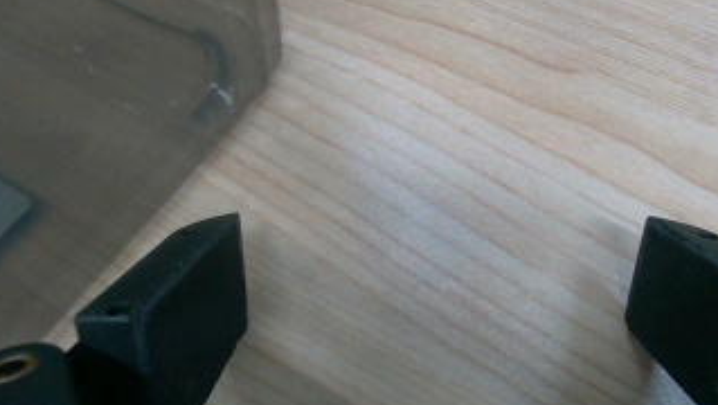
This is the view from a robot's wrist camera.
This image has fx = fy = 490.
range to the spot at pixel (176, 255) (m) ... 0.07
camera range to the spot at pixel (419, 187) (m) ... 0.12
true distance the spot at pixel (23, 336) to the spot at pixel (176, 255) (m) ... 0.05
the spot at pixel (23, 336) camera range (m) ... 0.10
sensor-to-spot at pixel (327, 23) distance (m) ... 0.15
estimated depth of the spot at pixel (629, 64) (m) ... 0.13
